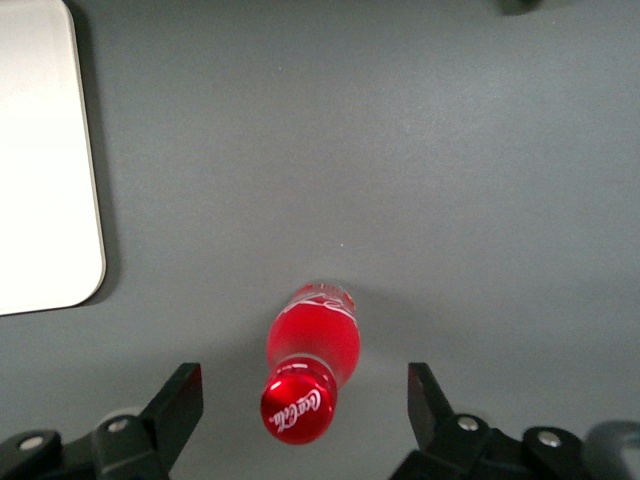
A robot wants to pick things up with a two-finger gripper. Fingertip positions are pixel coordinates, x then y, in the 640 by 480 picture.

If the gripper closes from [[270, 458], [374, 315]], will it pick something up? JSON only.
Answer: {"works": true}

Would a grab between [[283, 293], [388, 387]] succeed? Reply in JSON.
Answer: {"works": false, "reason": "slips"}

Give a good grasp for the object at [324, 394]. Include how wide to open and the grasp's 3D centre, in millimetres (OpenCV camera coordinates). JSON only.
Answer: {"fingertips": [[248, 347], [364, 370]], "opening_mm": 49, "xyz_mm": [-8, 49, 160]}

